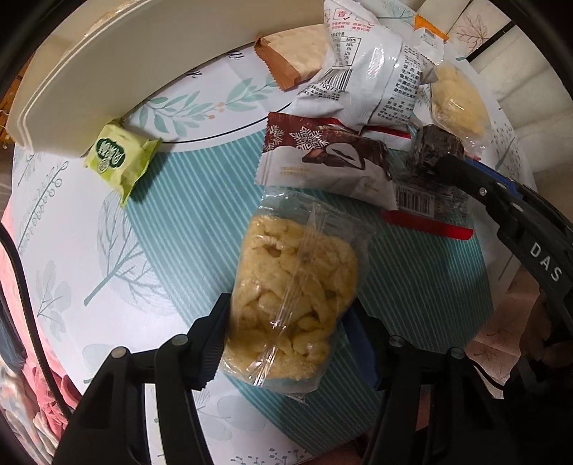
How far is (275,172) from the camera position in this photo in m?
0.110

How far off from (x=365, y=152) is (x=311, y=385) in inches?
5.20

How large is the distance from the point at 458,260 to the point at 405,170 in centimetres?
8.6

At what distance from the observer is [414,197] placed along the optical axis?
0.135 m

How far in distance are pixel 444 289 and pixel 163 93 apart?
268mm

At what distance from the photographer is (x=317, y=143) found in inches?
4.38

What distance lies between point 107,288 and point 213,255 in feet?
0.299

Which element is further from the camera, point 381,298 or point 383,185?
point 381,298

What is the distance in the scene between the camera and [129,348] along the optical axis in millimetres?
121

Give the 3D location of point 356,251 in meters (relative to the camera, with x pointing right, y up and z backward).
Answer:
(0.033, -0.004, -0.100)

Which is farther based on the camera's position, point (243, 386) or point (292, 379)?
point (243, 386)

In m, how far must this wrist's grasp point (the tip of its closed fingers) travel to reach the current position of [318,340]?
0.039

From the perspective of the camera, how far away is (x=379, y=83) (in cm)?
8.3

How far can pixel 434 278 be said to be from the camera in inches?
5.39

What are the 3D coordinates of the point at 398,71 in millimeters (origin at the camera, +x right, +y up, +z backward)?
(56, 85, -75)

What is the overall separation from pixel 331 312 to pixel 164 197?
119mm

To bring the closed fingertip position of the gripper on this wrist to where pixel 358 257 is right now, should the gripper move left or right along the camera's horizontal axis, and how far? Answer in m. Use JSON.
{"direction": "right", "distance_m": 0.034}

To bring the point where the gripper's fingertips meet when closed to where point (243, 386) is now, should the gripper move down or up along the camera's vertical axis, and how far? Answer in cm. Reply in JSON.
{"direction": "down", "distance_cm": 6.4}

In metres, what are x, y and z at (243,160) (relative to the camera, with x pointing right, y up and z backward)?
(-0.026, 0.050, -0.129)

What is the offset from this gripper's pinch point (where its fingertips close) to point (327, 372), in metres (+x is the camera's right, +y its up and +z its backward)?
(0.029, -0.054, 0.000)

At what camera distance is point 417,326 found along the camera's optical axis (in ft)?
0.445

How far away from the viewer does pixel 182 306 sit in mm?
125

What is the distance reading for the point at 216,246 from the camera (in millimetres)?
127
